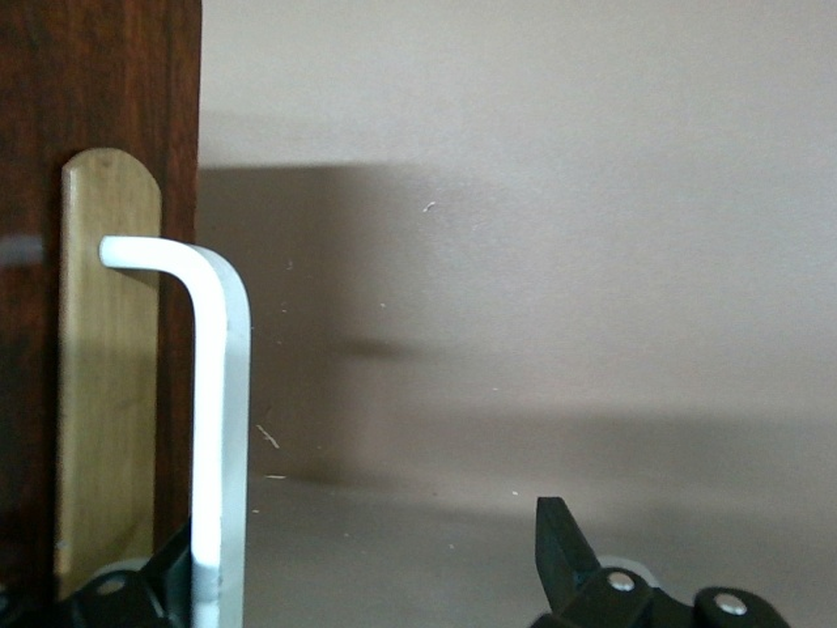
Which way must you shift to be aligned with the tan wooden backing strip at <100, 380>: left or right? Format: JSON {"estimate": "left"}
